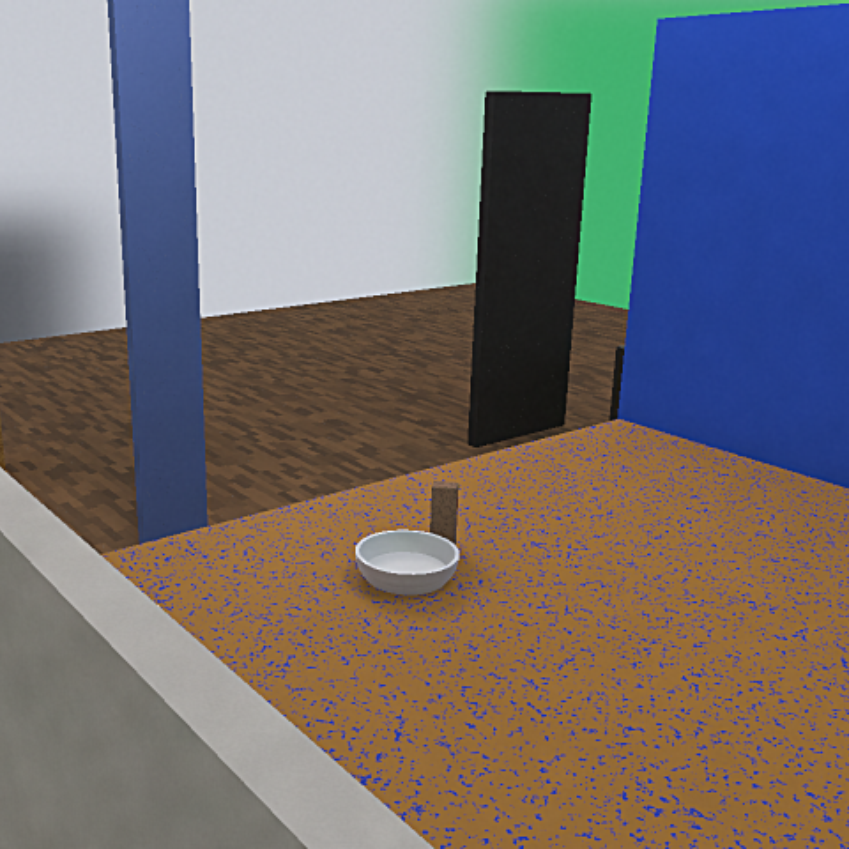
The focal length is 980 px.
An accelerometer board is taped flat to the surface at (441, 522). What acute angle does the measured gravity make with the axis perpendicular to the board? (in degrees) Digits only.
90

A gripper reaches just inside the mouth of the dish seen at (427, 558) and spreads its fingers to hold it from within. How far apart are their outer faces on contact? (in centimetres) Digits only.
9

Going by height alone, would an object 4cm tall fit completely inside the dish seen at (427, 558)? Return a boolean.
false

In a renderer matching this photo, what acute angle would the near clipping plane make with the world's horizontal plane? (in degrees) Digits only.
72

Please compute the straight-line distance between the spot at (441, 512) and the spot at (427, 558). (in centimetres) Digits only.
5

